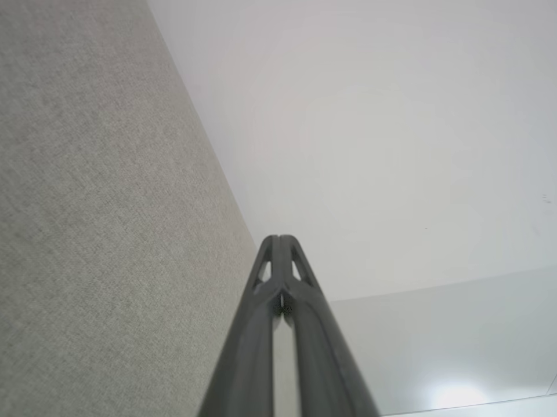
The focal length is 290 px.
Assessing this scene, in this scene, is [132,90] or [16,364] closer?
[16,364]

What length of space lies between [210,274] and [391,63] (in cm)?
40.9

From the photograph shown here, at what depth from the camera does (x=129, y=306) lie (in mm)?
193

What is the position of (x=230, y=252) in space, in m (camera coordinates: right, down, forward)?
(-0.062, 0.055, 0.365)

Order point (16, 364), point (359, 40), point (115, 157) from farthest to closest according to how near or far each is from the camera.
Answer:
point (359, 40), point (115, 157), point (16, 364)

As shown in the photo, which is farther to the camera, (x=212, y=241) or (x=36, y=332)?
(x=212, y=241)

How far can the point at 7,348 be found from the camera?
0.413 feet

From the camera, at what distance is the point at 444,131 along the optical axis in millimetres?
482

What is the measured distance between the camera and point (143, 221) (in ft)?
0.726

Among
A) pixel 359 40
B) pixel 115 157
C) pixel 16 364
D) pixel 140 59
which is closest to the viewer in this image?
pixel 16 364

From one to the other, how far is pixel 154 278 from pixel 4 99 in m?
0.144

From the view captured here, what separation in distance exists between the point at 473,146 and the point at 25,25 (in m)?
0.595

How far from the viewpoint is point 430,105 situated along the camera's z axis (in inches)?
18.14

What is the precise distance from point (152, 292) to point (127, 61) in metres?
0.203

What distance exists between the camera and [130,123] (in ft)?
0.757

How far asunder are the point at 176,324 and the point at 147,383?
46mm

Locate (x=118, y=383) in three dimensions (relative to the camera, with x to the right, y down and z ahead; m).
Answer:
(-0.099, 0.109, 0.176)

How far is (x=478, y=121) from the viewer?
465mm

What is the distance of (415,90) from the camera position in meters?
0.452

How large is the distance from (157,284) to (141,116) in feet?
0.477

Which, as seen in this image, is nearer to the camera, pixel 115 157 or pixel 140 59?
pixel 115 157

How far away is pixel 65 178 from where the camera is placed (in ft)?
0.543

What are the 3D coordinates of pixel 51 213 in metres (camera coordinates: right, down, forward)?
(-0.124, 0.003, 0.154)
